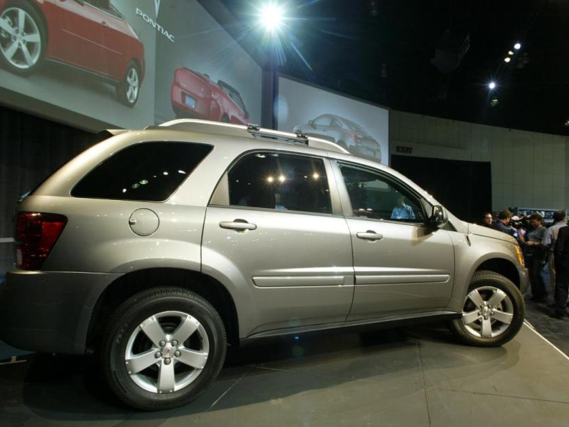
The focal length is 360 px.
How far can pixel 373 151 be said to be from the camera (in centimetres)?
1034

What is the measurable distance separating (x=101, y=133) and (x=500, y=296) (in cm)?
340

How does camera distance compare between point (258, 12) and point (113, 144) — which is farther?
point (258, 12)

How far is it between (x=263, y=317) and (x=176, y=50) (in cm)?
486

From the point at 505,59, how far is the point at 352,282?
9.21 meters

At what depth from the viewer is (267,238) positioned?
219cm

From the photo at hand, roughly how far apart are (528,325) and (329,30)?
267 inches

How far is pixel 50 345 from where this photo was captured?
182cm

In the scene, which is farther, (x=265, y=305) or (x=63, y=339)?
(x=265, y=305)

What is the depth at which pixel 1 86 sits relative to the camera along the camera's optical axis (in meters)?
3.35

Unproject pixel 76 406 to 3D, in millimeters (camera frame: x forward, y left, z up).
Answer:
(2064, 1200, -1112)

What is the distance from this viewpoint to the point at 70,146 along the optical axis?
5.01m

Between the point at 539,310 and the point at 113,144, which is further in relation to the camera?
the point at 539,310

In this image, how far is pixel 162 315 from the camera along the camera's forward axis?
1960 millimetres

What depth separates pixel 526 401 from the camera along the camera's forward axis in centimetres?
231

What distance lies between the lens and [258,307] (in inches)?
86.0

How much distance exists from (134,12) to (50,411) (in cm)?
461

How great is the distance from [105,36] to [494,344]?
5.23 metres

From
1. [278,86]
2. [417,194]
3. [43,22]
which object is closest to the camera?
[417,194]

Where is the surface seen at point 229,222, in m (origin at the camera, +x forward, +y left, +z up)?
(2.10, 0.32, -0.05)

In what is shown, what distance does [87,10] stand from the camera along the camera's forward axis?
3.99 m

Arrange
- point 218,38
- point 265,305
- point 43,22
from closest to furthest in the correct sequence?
1. point 265,305
2. point 43,22
3. point 218,38

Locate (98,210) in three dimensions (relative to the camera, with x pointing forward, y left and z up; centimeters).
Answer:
(186, 96, 1)
